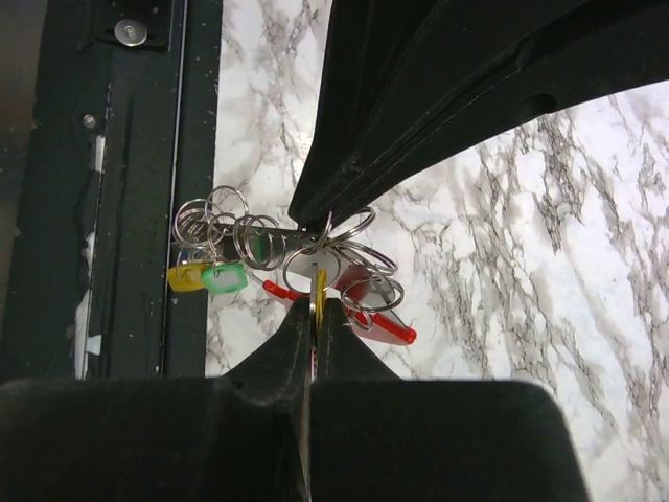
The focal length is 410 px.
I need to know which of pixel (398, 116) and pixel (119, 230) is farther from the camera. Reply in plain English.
Farther: pixel (119, 230)

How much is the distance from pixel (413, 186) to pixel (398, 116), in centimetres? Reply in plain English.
About 35.0cm, straight-line.

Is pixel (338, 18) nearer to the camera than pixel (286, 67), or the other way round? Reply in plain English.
It's pixel (338, 18).

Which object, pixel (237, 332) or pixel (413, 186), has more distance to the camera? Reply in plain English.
The more distant is pixel (413, 186).

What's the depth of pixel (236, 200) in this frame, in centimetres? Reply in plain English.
Around 39.8cm.

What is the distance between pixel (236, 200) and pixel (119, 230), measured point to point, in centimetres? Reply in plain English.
It's about 10.8cm.

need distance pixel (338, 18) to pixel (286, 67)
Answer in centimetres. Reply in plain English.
Roughly 34.4cm in a straight line.

